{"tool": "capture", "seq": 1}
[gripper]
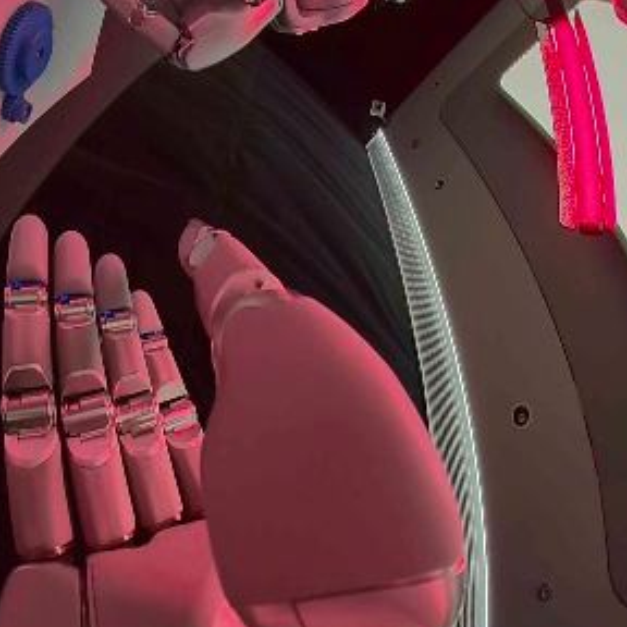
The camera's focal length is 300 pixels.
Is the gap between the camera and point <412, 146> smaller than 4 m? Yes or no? yes
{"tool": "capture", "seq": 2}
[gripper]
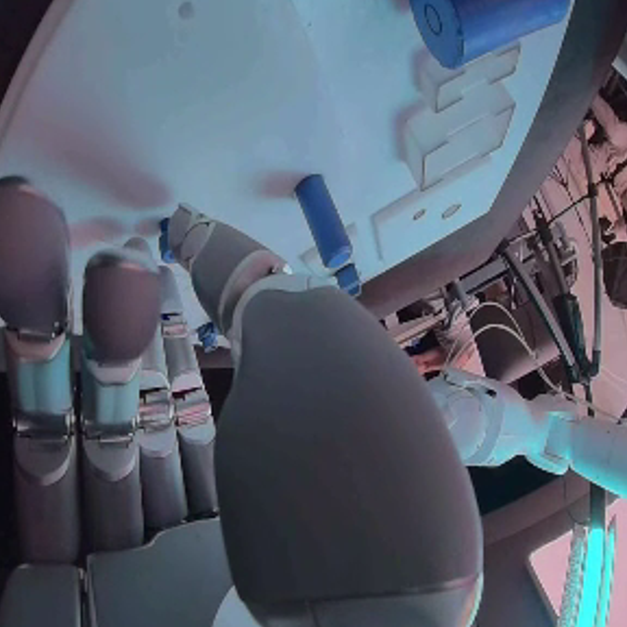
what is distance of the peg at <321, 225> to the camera 0.14 m
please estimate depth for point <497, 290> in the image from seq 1 1.63 m
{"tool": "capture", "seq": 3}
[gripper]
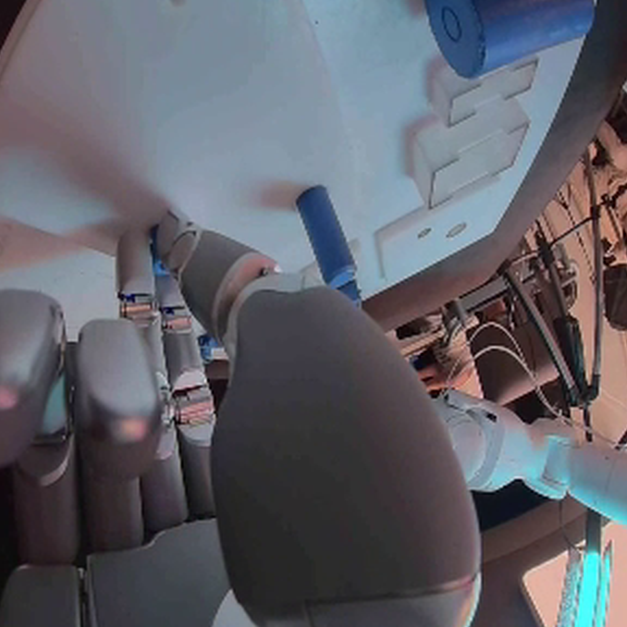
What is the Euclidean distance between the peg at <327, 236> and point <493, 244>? 0.42 m
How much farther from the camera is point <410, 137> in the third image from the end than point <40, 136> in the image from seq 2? 2.56 m
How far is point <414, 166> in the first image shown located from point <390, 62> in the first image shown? 0.93 m
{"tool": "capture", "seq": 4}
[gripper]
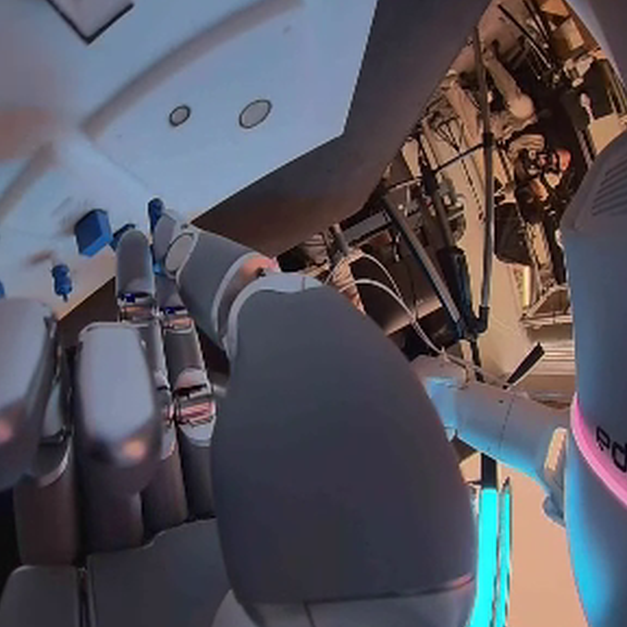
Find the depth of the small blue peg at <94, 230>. 0.14 m
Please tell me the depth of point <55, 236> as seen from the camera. 0.14 m
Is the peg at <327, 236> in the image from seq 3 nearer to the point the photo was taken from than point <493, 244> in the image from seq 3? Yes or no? yes
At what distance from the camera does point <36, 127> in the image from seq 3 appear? 0.06 m
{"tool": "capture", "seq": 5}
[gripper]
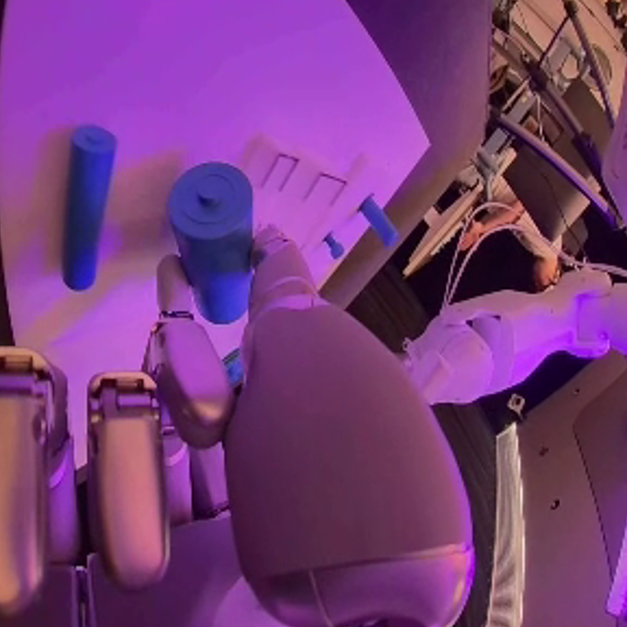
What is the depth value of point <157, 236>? 0.12 m
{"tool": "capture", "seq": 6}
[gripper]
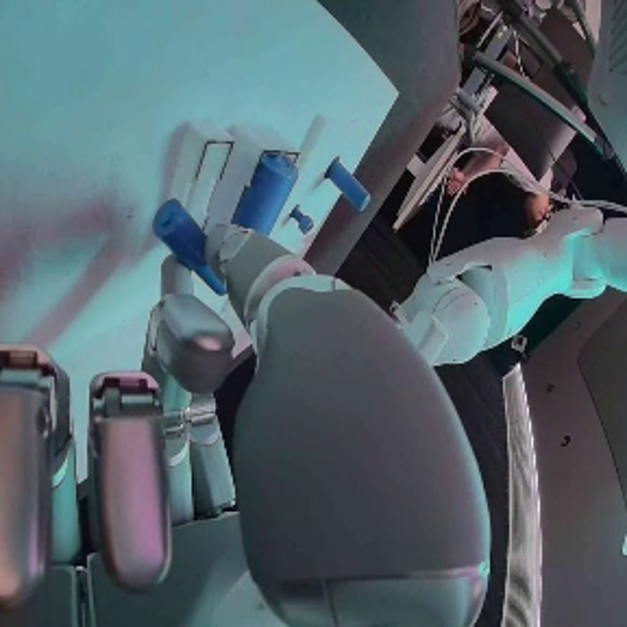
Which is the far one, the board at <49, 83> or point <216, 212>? point <216, 212>
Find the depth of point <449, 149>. 1.51 m
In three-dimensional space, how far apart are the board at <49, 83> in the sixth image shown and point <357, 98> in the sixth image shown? 0.23 m
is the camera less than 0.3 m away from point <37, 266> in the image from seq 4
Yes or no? yes
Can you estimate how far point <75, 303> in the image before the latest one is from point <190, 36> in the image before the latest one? 0.11 m
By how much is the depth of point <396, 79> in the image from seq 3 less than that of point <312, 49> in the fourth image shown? 0.03 m
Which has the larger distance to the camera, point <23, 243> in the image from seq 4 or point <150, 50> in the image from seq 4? point <23, 243> in the image from seq 4
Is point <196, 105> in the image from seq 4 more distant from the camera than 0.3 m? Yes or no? no
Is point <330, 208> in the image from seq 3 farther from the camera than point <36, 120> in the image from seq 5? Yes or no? yes
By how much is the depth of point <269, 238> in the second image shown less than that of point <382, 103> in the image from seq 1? 2.61 m
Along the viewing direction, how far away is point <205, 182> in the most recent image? 0.13 m
